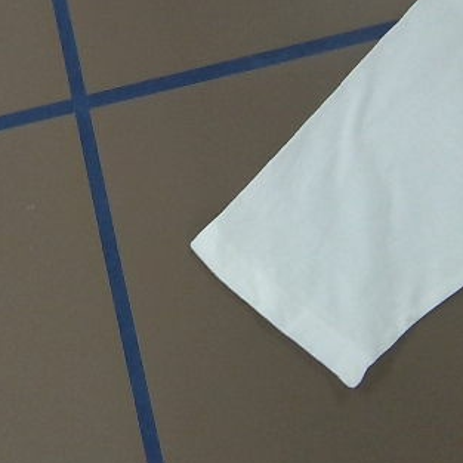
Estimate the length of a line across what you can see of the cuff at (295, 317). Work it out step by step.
Real size ≈ 13.1 cm
Edges: (198, 237), (362, 372)
Size in the image = √((362 − 198)² + (372 − 237)²) = 212 px
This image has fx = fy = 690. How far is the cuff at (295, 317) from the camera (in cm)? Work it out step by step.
Distance = focal length × real size / size in the image = 690 × 13.1 / 212 = 42.6 cm
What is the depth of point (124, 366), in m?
0.433
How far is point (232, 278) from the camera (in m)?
0.437
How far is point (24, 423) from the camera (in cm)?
43.2
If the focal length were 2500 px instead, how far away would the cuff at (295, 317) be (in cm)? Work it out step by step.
Distance = focal length × real size / size in the image = 2500 × 13.1 / 212 = 154.5 cm
